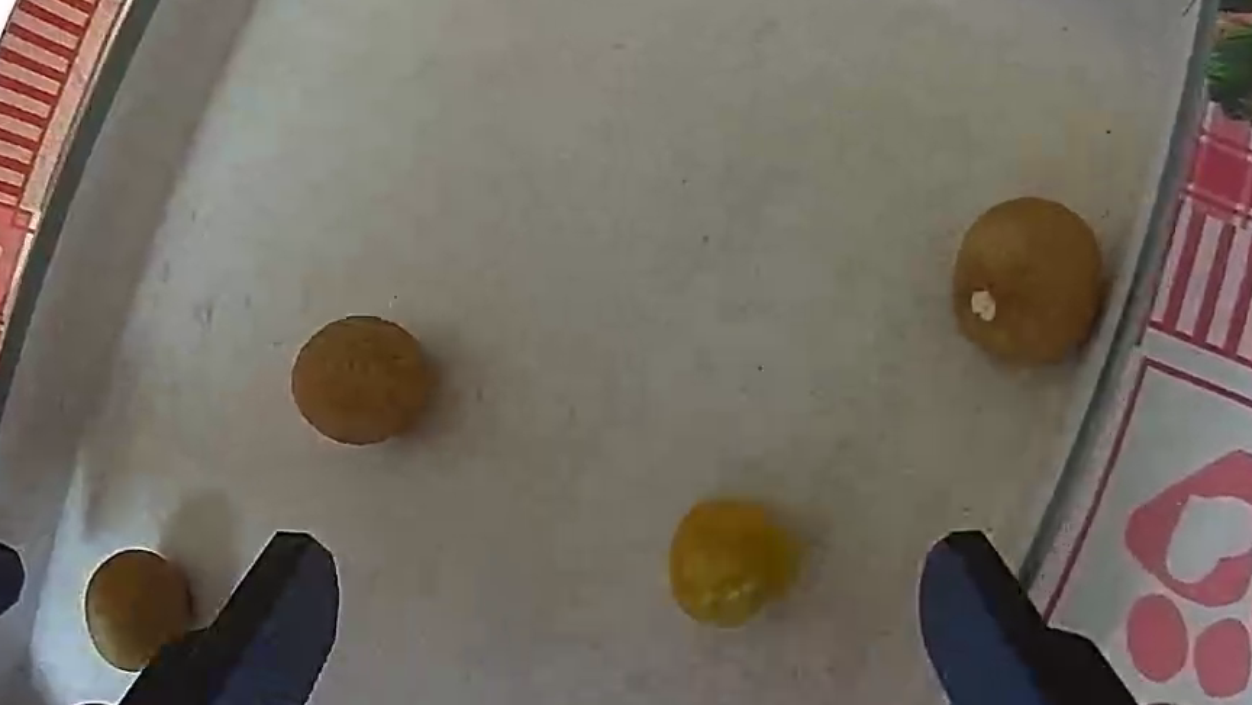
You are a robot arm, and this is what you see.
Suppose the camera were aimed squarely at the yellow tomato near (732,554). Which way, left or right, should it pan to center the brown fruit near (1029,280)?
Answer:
right
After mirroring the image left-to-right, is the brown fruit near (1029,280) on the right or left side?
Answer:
left
